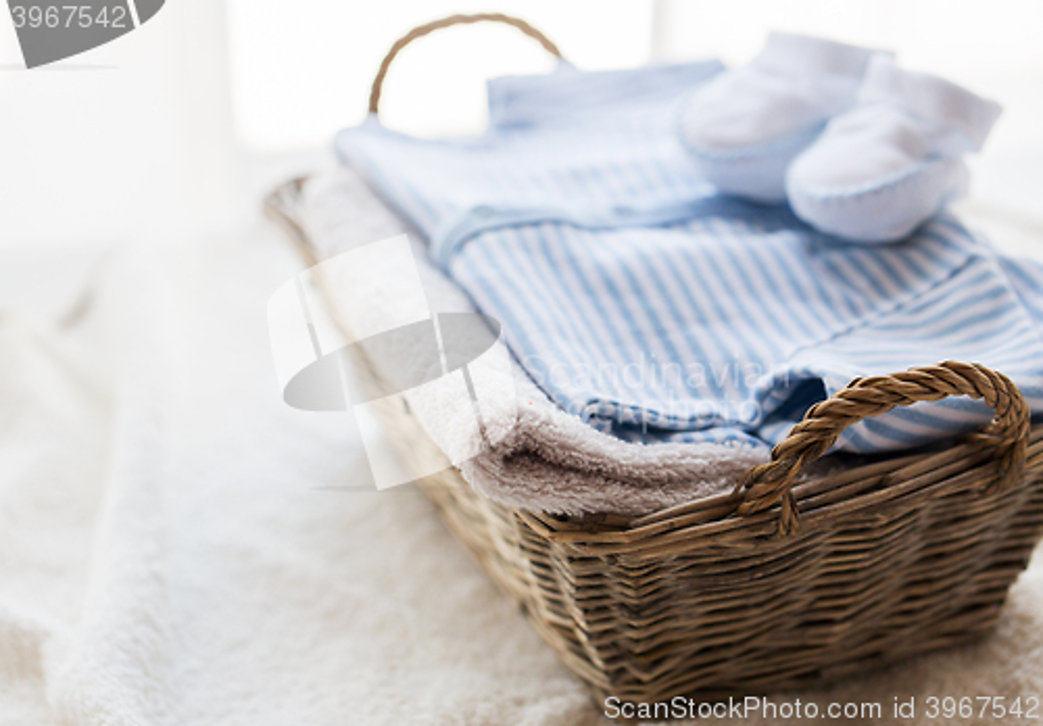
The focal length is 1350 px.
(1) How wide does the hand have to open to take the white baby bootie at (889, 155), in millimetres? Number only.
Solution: 59
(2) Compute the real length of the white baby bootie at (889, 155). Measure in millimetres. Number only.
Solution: 94
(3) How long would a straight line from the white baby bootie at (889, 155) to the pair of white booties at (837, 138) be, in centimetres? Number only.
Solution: 3.3
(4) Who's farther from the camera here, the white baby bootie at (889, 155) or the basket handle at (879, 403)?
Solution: white baby bootie
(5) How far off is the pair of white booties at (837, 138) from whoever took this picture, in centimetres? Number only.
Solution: 62.3
